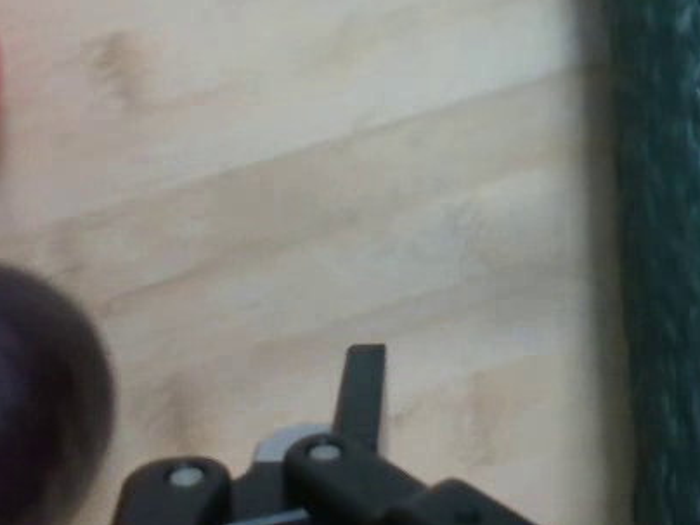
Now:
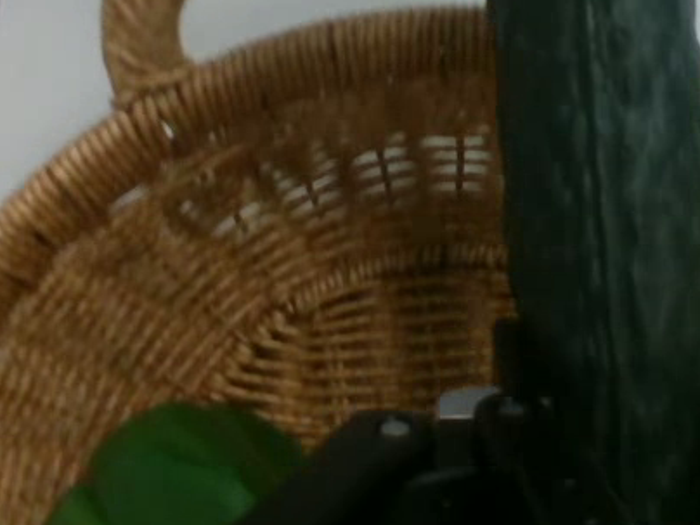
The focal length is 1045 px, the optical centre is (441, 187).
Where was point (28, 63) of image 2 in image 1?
out of view
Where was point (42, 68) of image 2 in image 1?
out of view
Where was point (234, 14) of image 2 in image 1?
out of view
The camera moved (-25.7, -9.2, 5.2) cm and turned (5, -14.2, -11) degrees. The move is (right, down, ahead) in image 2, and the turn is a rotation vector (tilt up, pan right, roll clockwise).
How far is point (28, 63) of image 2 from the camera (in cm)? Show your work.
In image 1: out of view, so can't triangulate
Estimated depth ≈ 35.2 cm
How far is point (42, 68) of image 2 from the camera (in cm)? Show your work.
In image 1: out of view, so can't triangulate
Estimated depth ≈ 35.0 cm
